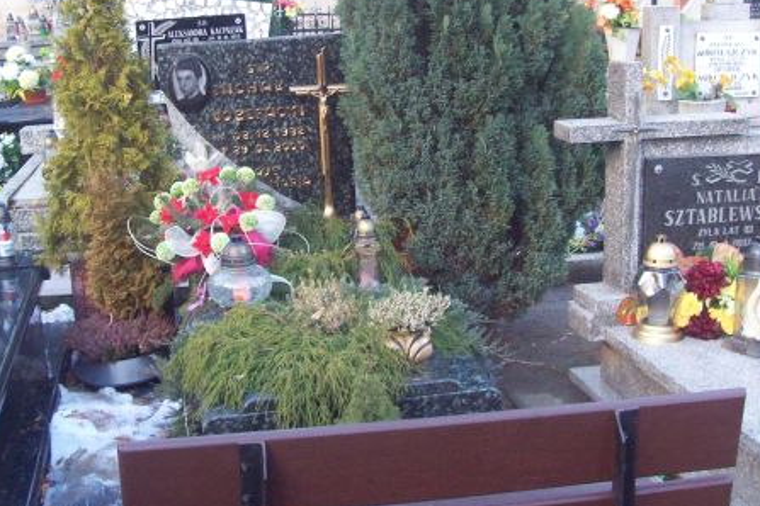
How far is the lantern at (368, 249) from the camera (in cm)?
425.0
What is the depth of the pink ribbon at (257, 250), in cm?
430.0
